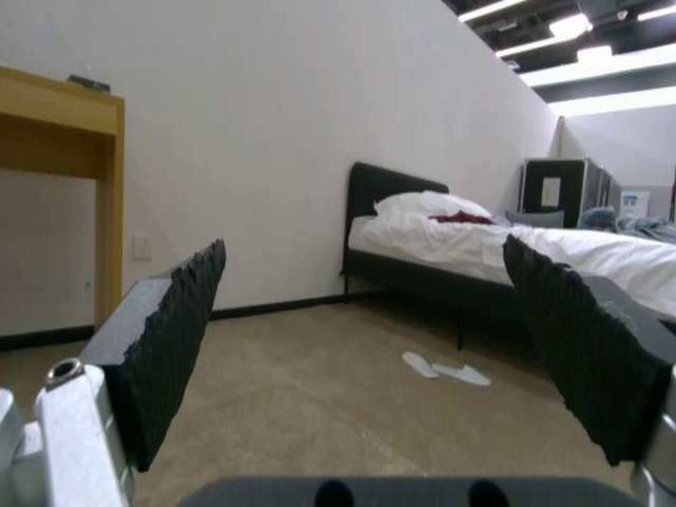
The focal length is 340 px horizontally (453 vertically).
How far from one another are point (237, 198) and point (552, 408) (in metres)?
1.73

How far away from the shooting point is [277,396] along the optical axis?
4.182 ft

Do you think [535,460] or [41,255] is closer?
[535,460]

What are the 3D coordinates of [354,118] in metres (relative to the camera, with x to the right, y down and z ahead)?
(0.110, -0.762, 2.548)

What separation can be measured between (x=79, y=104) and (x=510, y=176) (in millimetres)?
4562

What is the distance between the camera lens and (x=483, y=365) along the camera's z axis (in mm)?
1751

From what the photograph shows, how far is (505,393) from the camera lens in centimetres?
147.5

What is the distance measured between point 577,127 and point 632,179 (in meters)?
0.96

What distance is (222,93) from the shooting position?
6.192ft

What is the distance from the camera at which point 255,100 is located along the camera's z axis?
6.616 feet

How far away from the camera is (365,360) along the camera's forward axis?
1.65 metres

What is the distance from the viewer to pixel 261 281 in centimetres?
213.9

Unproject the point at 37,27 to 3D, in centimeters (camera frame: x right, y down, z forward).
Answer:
(-120.9, -68.6, 136.9)

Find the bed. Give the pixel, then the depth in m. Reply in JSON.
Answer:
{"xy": [493, 246], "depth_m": 1.809}

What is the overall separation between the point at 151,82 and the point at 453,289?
179.1cm

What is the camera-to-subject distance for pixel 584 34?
6649 millimetres

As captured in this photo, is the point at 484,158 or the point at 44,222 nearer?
the point at 44,222

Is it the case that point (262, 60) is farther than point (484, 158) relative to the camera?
No
